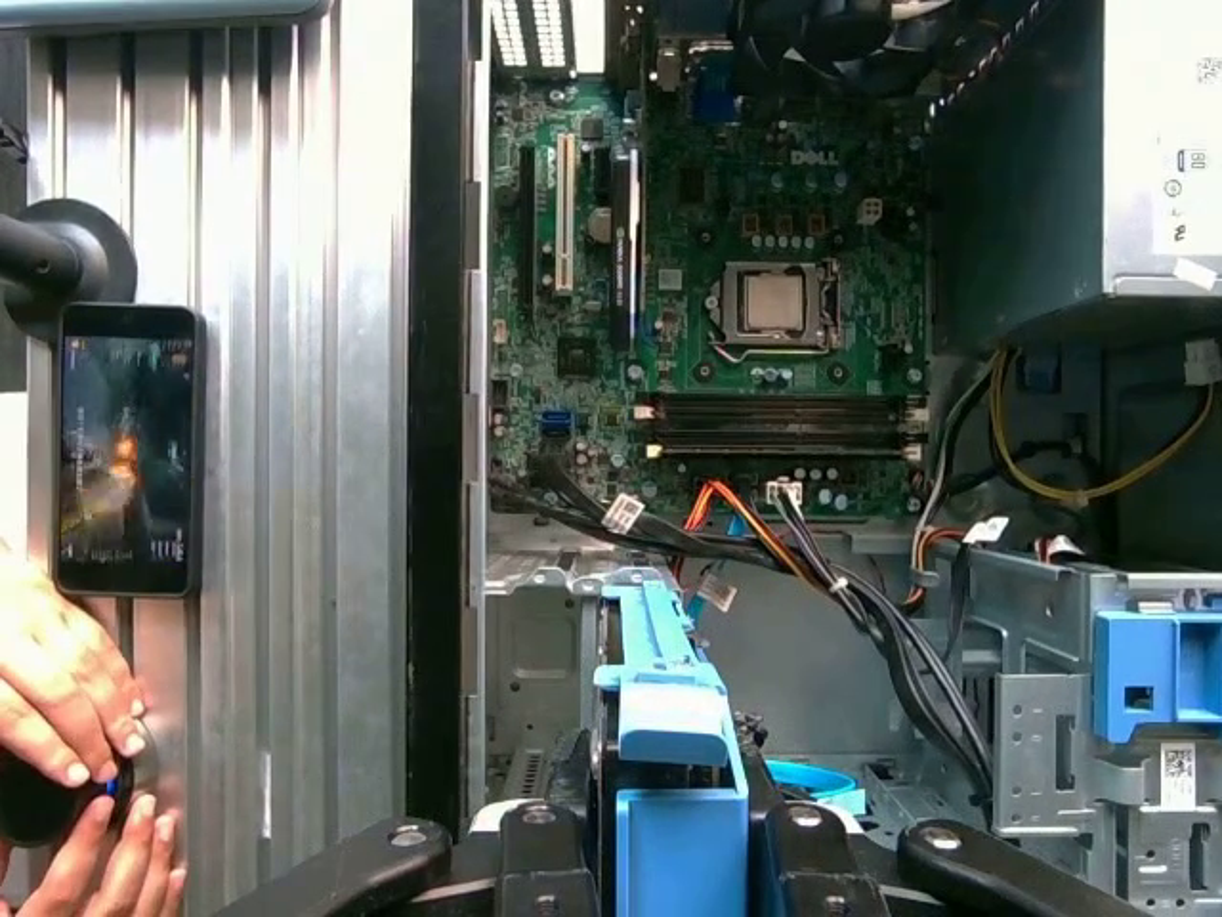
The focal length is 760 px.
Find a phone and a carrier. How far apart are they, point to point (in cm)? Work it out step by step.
Phone: at (128, 447), depth: about 42.2 cm
Carrier: at (657, 757), depth: about 11.9 cm
Difference in the image plane: about 28.5 cm
Depth difference = 42.2 - 11.9 = 30.3 cm
Total distance = sqrt(difference in the image plane^2 + depth difference^2) = sqrt(28.5^2 + 30.3^2) = 41.6 cm
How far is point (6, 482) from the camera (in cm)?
44.0
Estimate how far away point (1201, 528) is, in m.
0.35
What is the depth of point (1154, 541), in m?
0.39
